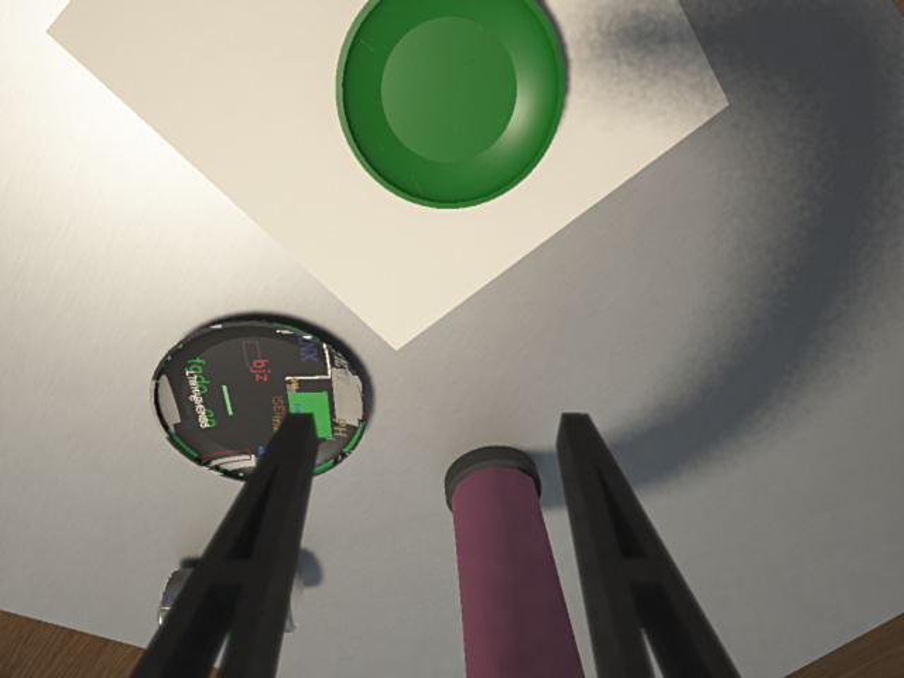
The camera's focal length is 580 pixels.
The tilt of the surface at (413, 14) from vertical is 67 degrees.
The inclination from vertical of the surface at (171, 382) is 69 degrees.
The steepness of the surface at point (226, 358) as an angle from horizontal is 0 degrees.
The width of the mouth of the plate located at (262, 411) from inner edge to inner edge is 6.4 inches.
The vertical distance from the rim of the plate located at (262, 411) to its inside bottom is 0.5 inches.
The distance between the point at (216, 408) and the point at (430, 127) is 11.1 inches.
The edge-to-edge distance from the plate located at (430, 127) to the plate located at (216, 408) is 5.0 inches.
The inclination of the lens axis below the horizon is 56 degrees.
